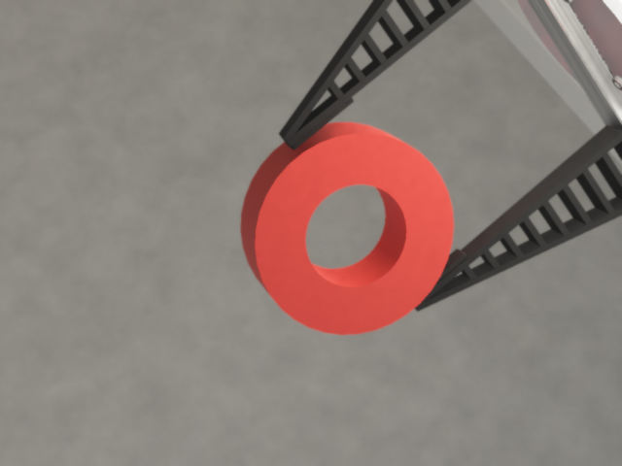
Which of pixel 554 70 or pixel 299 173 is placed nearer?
pixel 299 173

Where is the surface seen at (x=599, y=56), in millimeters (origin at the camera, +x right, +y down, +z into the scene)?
(89, -55, 354)

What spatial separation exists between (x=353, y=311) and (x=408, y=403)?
4.074 feet

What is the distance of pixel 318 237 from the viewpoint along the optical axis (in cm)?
169.4

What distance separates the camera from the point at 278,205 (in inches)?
13.16

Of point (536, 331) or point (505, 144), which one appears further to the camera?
point (505, 144)

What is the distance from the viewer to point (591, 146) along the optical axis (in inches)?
14.59

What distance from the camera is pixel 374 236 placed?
5.571 feet

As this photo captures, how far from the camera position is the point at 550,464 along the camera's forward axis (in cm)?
153.1

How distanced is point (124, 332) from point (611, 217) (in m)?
1.295

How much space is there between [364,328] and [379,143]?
58 millimetres

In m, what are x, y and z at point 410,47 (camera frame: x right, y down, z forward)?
(0.029, -0.055, 0.338)

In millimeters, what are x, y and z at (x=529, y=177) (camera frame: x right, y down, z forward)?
(335, -86, 1759)

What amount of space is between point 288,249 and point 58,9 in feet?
5.425

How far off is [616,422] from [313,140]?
4.350 feet

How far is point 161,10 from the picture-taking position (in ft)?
6.239

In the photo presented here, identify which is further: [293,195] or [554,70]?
[554,70]

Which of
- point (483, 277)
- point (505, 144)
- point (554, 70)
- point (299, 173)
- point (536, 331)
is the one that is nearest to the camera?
point (299, 173)

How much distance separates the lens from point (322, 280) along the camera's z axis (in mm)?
345

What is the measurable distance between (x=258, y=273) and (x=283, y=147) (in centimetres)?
3.9

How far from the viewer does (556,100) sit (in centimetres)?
183.3

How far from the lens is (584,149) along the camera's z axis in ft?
1.218

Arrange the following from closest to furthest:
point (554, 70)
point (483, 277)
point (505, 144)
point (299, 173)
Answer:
point (299, 173) → point (483, 277) → point (554, 70) → point (505, 144)
